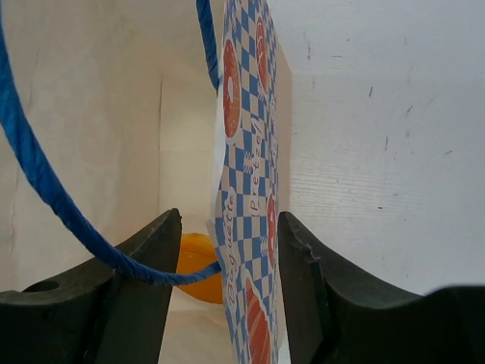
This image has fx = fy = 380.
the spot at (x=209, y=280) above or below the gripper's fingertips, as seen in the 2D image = below
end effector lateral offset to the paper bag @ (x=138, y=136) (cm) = 9.9 left
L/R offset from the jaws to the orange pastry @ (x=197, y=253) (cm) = 4.0 left
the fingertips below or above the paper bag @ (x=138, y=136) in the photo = below
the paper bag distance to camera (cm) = 37.2
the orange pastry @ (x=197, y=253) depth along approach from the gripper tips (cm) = 9.8
